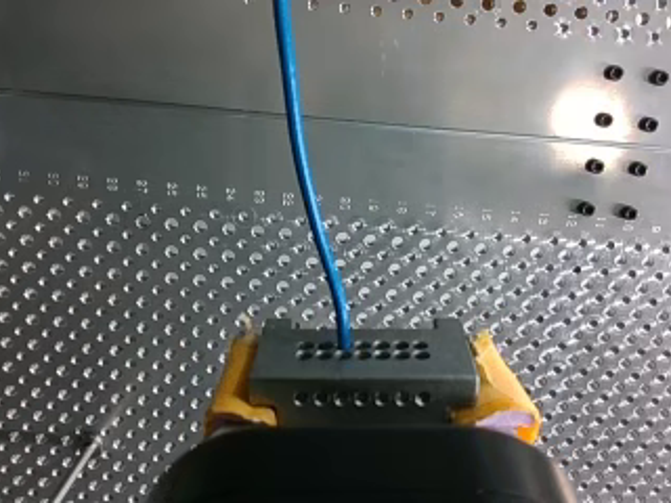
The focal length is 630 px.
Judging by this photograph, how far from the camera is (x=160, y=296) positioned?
461mm

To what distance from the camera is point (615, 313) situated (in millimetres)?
460

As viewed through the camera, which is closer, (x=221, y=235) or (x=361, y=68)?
(x=361, y=68)

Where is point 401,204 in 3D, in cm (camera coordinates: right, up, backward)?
(4.6, 3.3, -43.9)

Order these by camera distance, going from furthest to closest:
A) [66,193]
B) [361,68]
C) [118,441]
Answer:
1. [118,441]
2. [66,193]
3. [361,68]

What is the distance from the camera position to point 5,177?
43.9cm

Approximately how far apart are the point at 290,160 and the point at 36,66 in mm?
173

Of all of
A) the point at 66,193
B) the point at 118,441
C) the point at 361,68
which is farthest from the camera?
the point at 118,441

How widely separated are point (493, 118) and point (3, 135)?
12.89 inches

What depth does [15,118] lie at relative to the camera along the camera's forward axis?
42.8cm

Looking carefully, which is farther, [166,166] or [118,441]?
[118,441]

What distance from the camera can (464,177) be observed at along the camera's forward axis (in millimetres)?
433

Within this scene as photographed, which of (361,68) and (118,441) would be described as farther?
(118,441)

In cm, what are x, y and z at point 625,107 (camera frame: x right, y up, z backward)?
(19.3, 9.5, -41.9)

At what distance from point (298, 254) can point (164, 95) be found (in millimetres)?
138

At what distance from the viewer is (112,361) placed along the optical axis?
475 millimetres

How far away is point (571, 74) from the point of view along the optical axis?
413 millimetres

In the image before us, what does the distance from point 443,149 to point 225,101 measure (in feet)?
0.488

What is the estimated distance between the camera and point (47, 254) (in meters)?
0.454

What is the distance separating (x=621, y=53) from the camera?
1.342 ft

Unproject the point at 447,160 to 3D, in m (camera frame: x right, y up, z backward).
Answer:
(0.077, 0.062, -0.430)

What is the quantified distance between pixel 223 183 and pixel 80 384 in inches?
7.64

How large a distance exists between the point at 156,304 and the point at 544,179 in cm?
28.9
